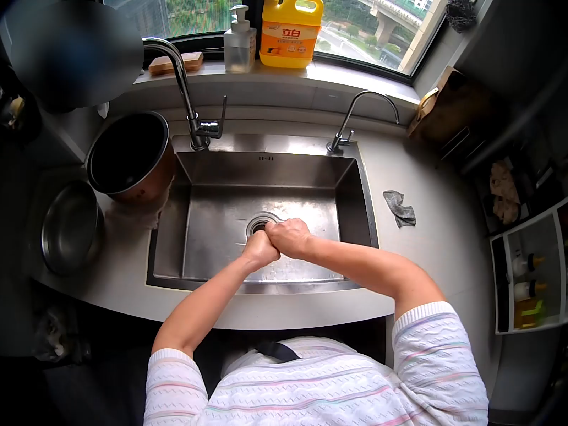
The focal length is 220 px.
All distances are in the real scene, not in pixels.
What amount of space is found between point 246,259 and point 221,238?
308 millimetres

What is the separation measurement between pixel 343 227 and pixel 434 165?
1.430 ft

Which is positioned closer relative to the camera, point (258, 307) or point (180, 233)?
point (258, 307)

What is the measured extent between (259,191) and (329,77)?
0.45 metres

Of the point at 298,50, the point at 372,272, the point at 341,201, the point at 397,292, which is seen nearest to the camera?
the point at 397,292

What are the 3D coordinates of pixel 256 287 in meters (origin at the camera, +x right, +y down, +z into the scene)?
(-0.066, 0.185, 0.516)

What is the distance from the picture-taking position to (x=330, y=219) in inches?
29.51

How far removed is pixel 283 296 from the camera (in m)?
0.47

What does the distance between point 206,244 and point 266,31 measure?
2.072 feet

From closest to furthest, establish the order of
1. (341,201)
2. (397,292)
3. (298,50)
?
(397,292) → (298,50) → (341,201)

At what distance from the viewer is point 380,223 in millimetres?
566

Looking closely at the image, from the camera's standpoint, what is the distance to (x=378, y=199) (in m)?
0.59

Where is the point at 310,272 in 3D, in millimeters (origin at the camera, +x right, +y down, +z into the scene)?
(83, 188, 675)

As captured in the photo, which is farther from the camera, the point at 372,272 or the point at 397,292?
the point at 372,272

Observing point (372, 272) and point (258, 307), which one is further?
point (258, 307)

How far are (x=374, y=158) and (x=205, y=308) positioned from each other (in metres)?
0.62

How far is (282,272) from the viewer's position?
26.40 inches

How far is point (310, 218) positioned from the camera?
29.24 inches

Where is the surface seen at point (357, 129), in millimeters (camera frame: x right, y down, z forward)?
(245, -275, 656)

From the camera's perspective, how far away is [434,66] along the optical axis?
0.45 meters

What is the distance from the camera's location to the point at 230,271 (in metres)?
0.36

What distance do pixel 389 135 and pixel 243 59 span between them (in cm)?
52.4

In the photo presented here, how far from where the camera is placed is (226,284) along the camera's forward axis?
0.35 meters
